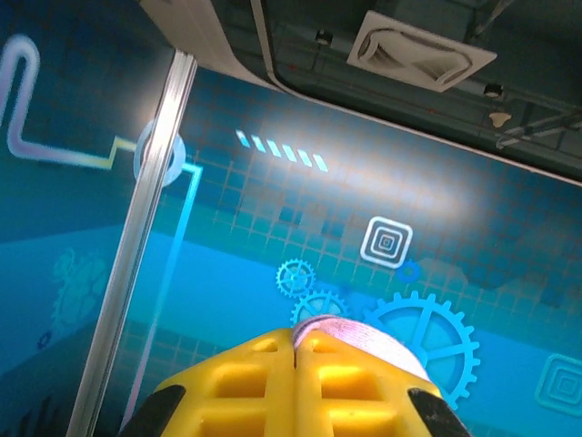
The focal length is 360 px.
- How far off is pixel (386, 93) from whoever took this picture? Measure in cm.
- 334.0 centimeters
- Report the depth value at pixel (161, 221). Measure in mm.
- 705 millimeters
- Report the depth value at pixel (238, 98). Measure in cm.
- 68.6 centimeters
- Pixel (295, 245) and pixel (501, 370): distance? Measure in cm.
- 50.2 centimeters
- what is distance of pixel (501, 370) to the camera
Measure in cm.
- 72.7 centimeters
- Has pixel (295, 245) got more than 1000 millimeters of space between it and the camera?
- no
